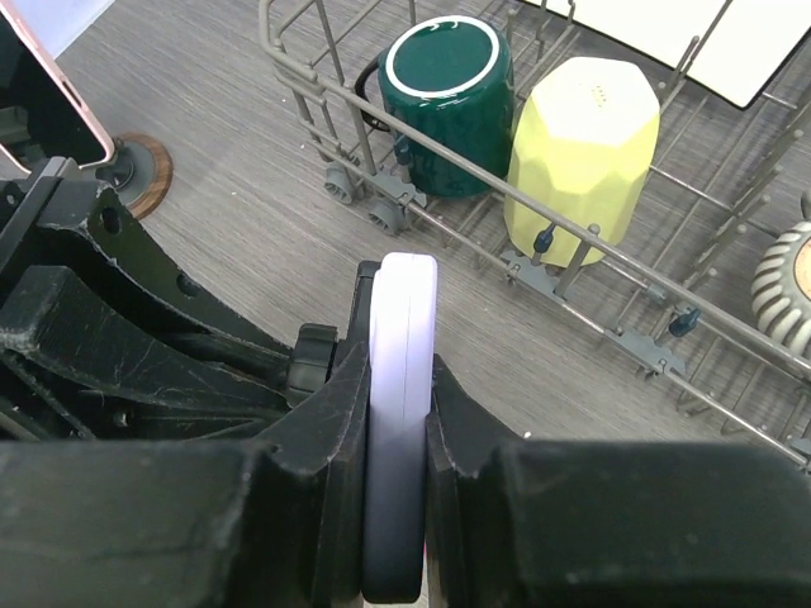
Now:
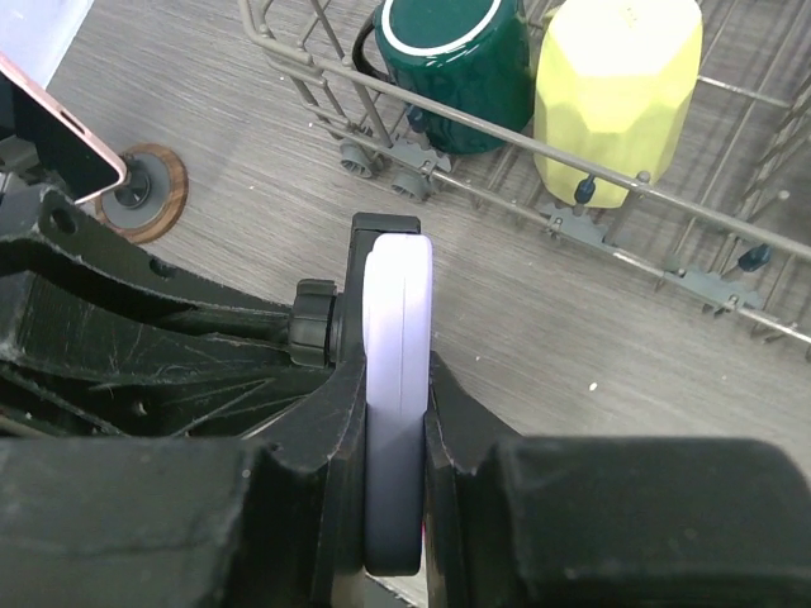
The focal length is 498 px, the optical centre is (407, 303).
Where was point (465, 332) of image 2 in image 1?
hidden
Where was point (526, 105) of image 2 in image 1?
[502, 164]
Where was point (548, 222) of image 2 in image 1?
[506, 266]
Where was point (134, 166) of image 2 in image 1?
[122, 151]
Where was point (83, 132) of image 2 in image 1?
[80, 105]
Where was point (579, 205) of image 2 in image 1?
[537, 256]
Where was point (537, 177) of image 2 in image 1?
[504, 231]
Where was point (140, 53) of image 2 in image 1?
[152, 52]
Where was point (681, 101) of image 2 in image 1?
[636, 177]
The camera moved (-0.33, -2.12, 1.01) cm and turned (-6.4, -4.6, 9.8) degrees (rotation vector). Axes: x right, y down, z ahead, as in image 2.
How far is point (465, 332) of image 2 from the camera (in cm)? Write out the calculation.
In image 1: hidden, so can't triangulate
Depth ~ 36.1 cm
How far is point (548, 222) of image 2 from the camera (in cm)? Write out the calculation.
In image 1: (506, 266)
Lens distortion: small
Corrected for the turn = (506, 266) rotated by (6.4, 4.6, -9.8) degrees = (537, 188)
Disparity in y = 188 - 222 = -34 px
Pixels from centre = 188 - 303 = -115 px
Depth = (focal length * move down - pixels from centre * move ahead) / disparity = (498 * (-2.12) - (-115) * 1.01) / (-34) = (-1055.76 - (-116.15)) / (-34) = -939.61 / (-34) = 27.6 cm
